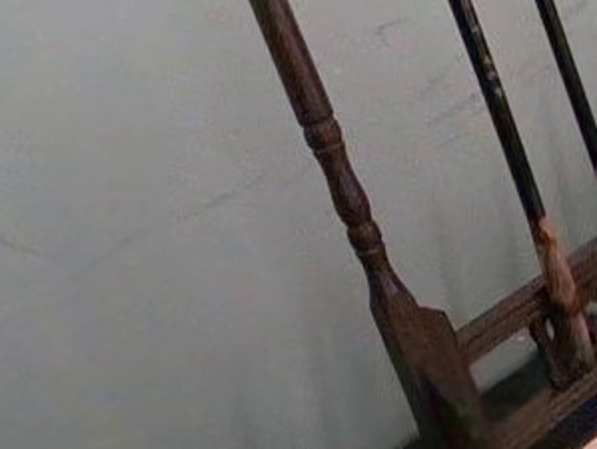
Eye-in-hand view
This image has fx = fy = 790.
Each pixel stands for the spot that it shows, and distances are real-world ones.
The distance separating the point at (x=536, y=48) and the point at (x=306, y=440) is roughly 236 mm.
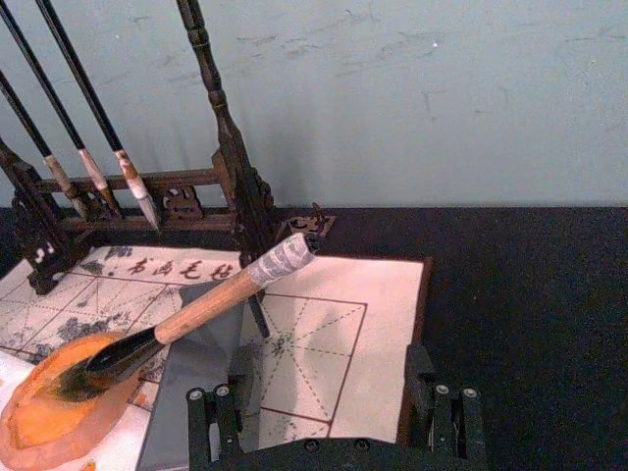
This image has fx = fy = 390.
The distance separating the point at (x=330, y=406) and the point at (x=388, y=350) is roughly 55 mm.
